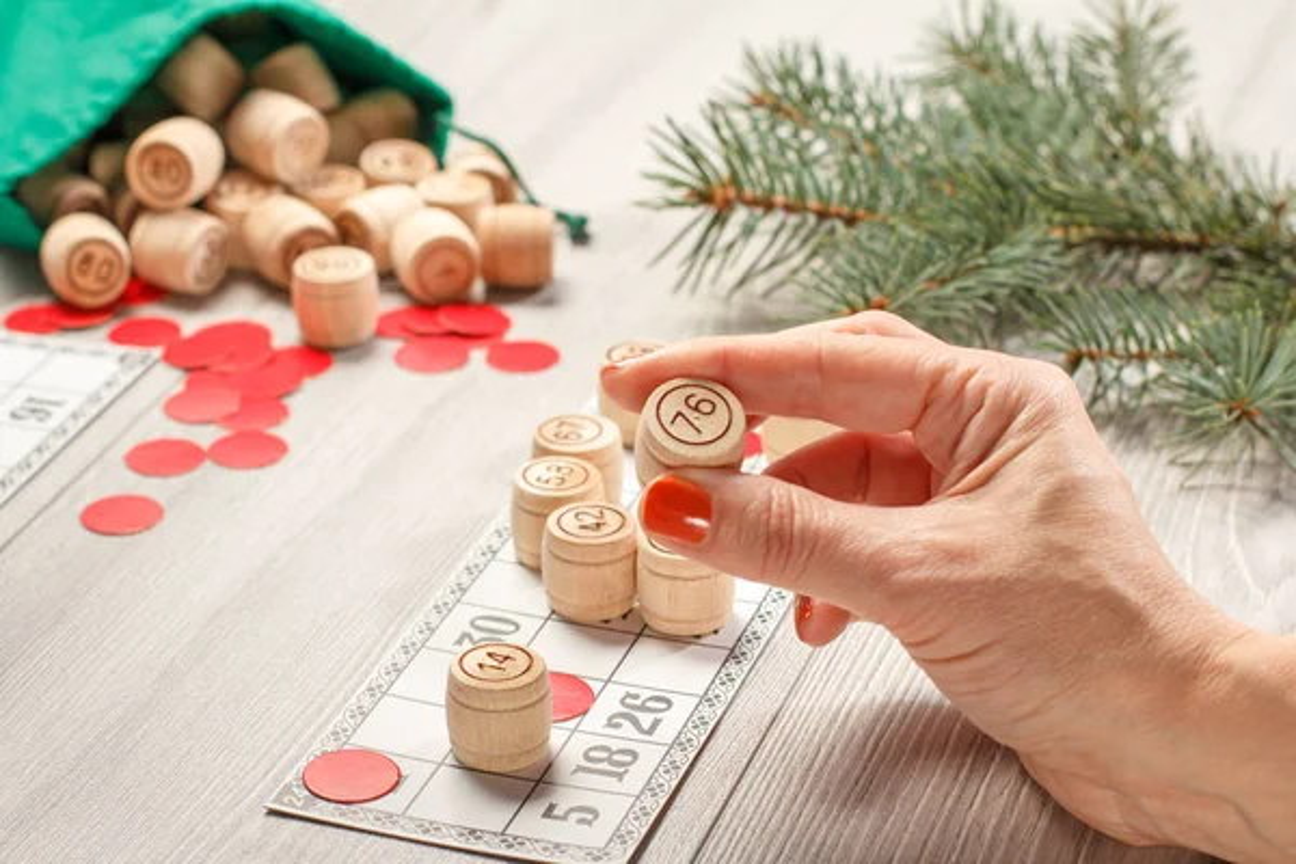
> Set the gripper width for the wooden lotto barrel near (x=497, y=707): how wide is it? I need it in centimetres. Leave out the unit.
2.1
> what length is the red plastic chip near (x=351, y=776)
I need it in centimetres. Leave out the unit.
1.9
